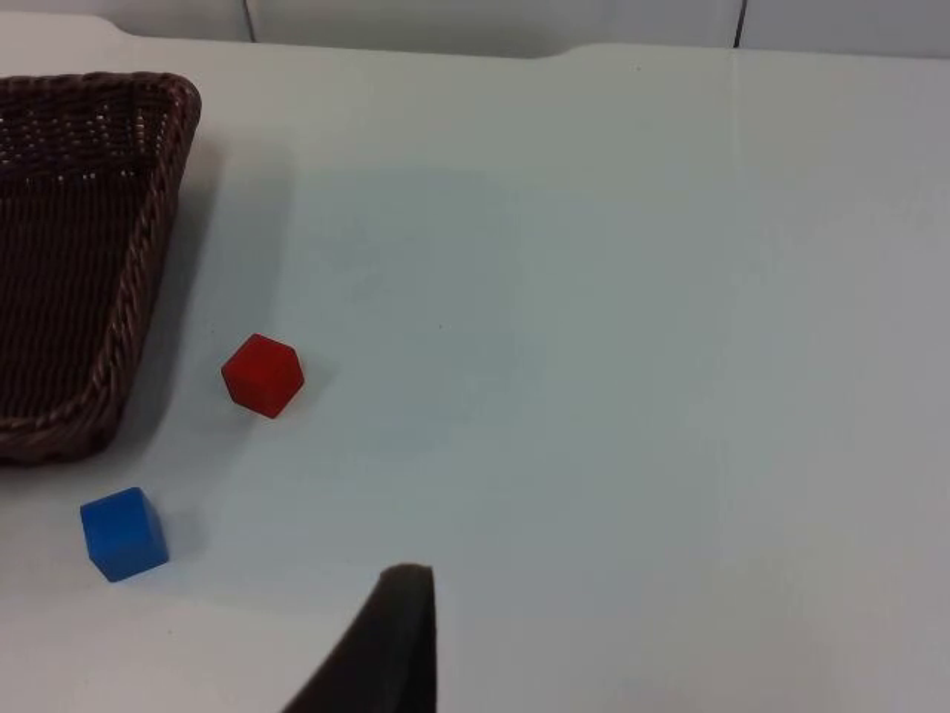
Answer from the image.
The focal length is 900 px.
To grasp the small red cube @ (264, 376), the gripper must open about 3.9 centimetres.
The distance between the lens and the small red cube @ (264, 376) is 47.9 centimetres.
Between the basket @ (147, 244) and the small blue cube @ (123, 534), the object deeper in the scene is the basket.
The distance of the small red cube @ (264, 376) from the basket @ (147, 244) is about 9.7 centimetres.
